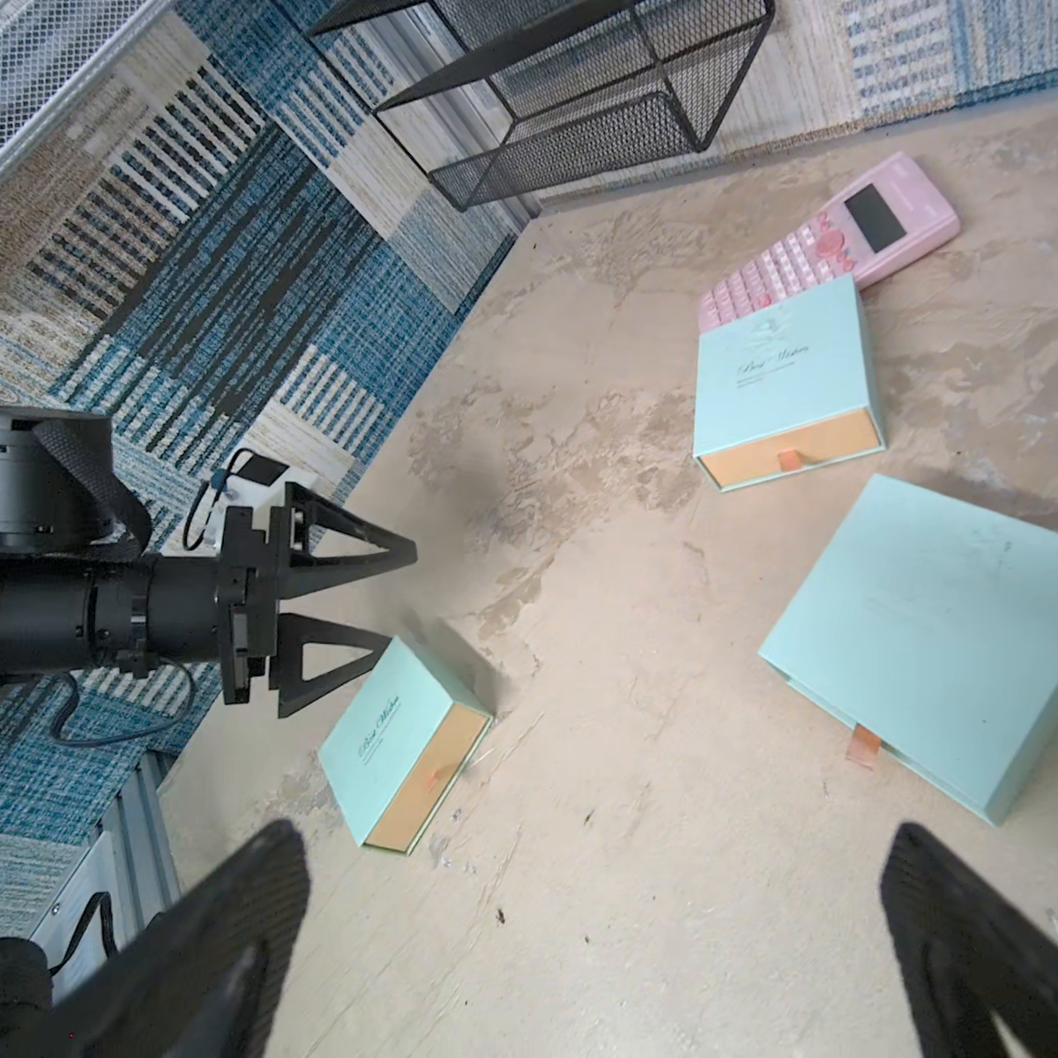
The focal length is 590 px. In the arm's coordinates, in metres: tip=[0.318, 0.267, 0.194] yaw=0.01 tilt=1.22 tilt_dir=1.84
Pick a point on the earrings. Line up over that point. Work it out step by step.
Earrings: at (406, 745)
Where the gripper would land: (881, 961)
Gap right in the image ≈ -0.238 m
Gap up in the image ≈ 0.106 m
Image right, in the arm's axes = (cos(yaw), sin(yaw)) = (cos(0.01), sin(0.01)) = (1.000, 0.010)
Image up, in the arm's axes = (-sin(yaw), cos(yaw)) = (-0.010, 1.000)
Move = gap right × image right + gap up × image up = -0.238 × (1.000, 0.010) + 0.106 × (-0.010, 1.000) = (-0.239, 0.104) m
New position = tip + move = (0.318, 0.267) + (-0.239, 0.104) = (0.079, 0.371) m
Distance to move = √((-0.239)² + 0.104²) = 0.261 m
Lined up before the move (within 0.02 m)? 0.261 ≥ 0.02, so no
